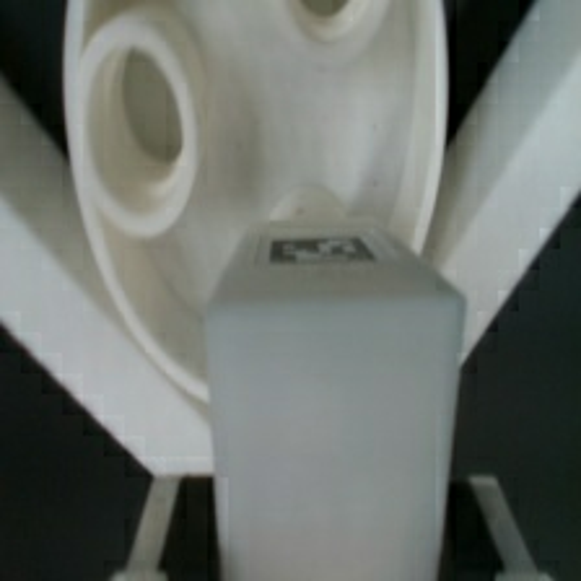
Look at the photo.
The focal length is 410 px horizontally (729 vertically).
Measured from the camera, the farther of the spot at pixel (x=3, y=444) and the seat at (x=234, y=156) is the spot at pixel (x=3, y=444).
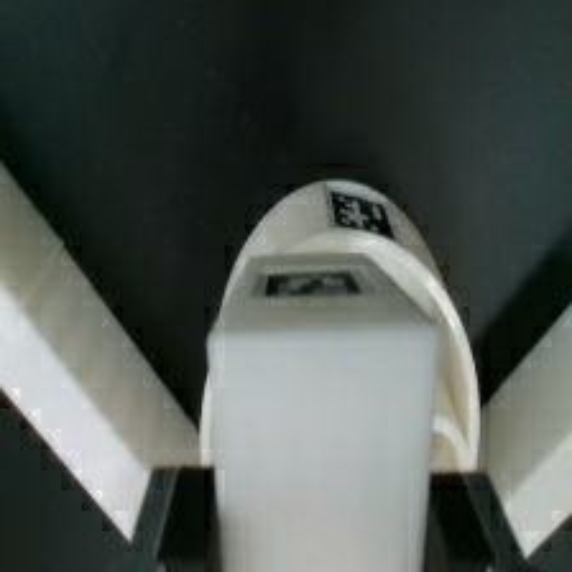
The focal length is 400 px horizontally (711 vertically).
Measured from the camera, the farther of the spot at pixel (x=139, y=363) and the spot at pixel (x=277, y=85) is the spot at pixel (x=139, y=363).
